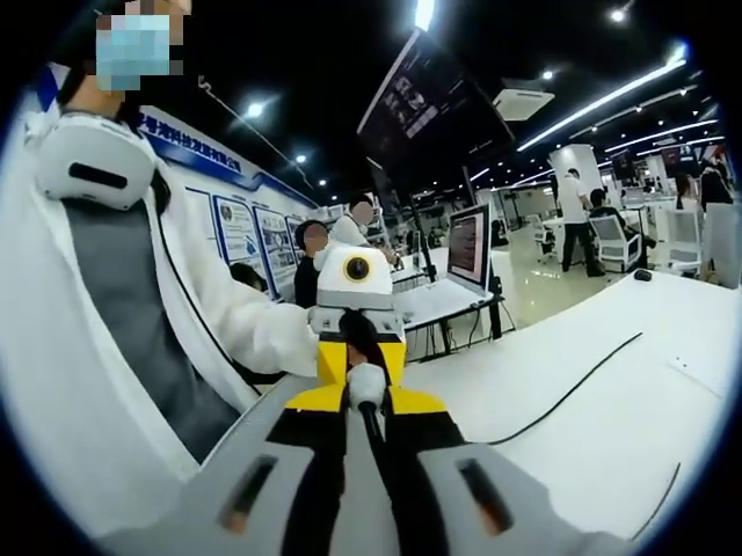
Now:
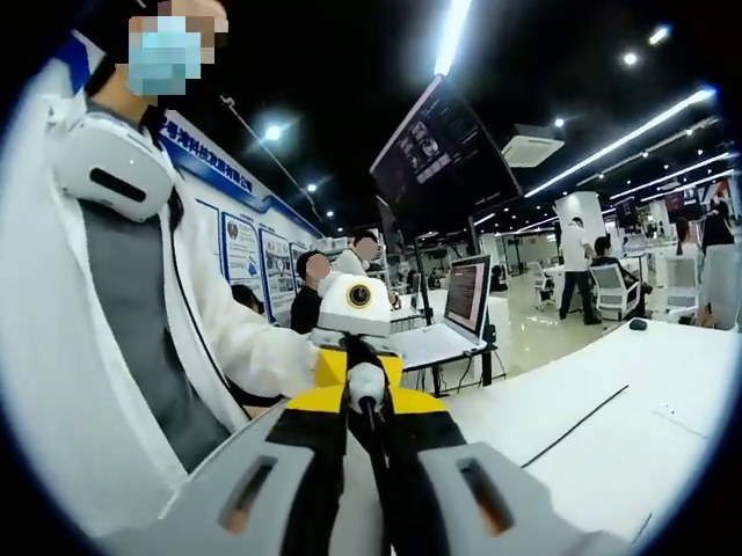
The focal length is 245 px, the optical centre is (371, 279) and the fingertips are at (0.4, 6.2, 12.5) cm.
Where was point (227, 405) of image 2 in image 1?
[234, 384]
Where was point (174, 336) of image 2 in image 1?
[172, 320]
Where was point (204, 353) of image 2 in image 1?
[206, 334]
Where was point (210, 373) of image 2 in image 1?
[213, 354]
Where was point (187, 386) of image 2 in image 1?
[189, 369]
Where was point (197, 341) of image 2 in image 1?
[197, 322]
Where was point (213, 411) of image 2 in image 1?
[219, 392]
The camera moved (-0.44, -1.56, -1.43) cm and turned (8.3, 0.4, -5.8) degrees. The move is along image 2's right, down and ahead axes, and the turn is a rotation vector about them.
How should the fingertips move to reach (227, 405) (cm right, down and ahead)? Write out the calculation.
Same point in image 1: (234, 384)
Lens distortion: too large to triangulate
Estimated depth ≈ 24.5 cm
Right of the camera ≈ -18.6 cm
Down from the camera ≈ 16.4 cm
From the fingertips = (right, down, depth) − fingertips = (-18.6, 16.4, 24.5) − (0.4, 6.2, 12.5) = (-19.0, 10.2, 12.0) cm
Between the fingers? no
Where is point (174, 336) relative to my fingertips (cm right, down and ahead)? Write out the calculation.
Same point in image 1: (172, 320)
Lens distortion: too large to triangulate
Estimated depth ≈ 21.2 cm
Right of the camera ≈ -23.1 cm
Down from the camera ≈ 6.7 cm
From the fingertips = (right, down, depth) − fingertips = (-23.1, 6.7, 21.2) − (0.4, 6.2, 12.5) = (-23.5, 0.5, 8.7) cm
Between the fingers? no
